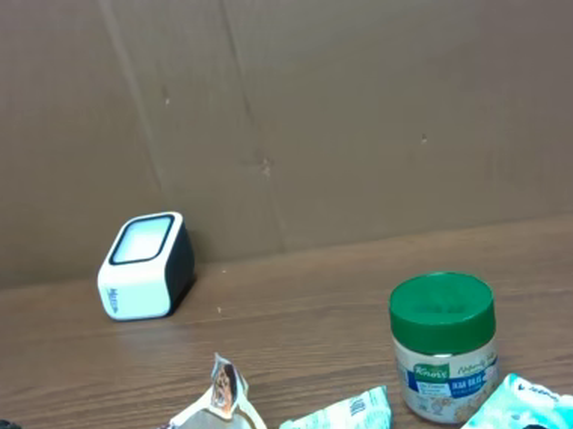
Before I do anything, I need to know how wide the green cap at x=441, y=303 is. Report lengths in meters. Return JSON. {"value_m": 0.062}
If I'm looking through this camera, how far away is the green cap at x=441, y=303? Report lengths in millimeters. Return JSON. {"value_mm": 315}
